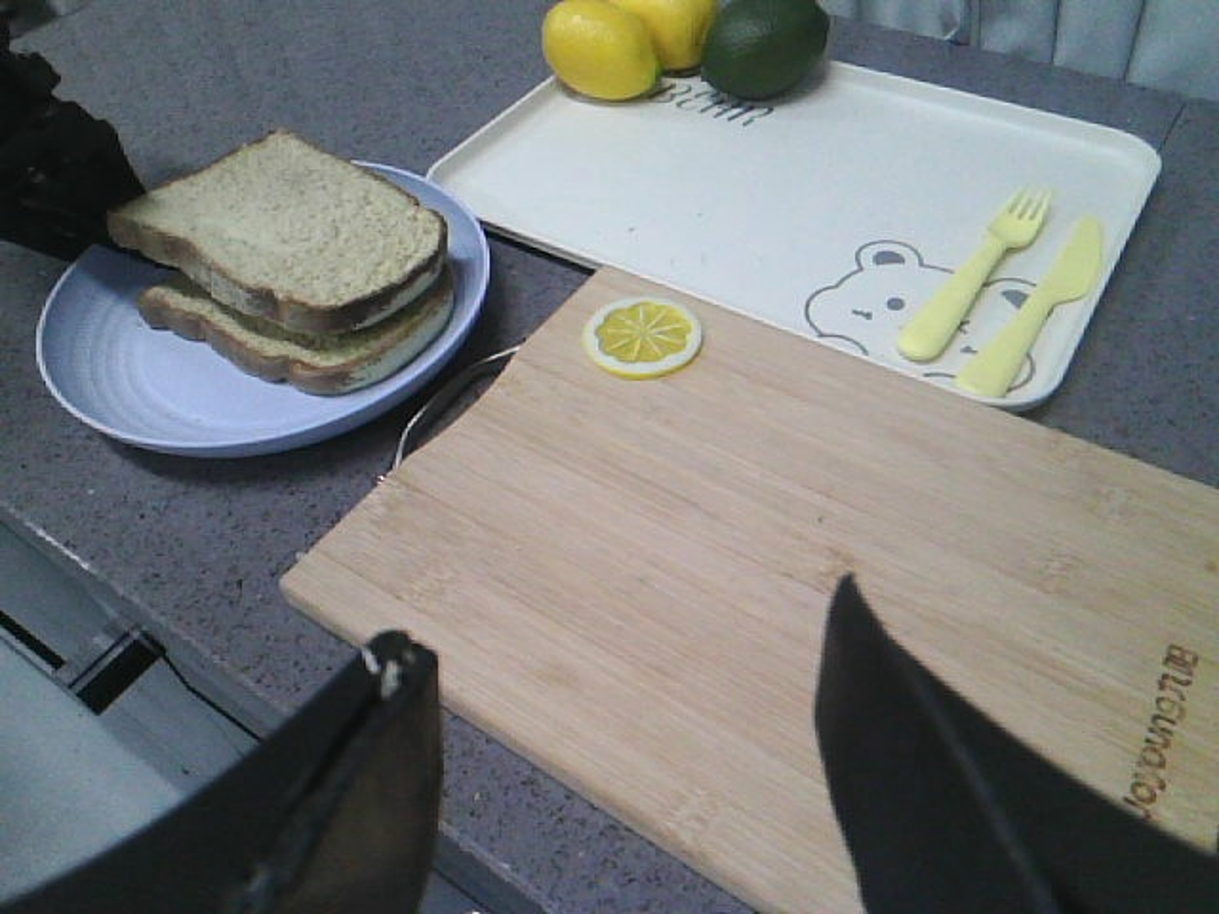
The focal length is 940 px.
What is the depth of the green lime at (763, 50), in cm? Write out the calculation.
True size ≈ 7.6 cm
Edge pixels: (705, 50), (823, 50)
Size in pixels = 823 − 705 = 118 px
Depth = focal length × true size ÷ size in pixels = 940 × 7.6 ÷ 118 = 60.5 cm
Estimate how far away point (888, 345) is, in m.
0.472
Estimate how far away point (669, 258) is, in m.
0.530
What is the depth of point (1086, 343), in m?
0.472
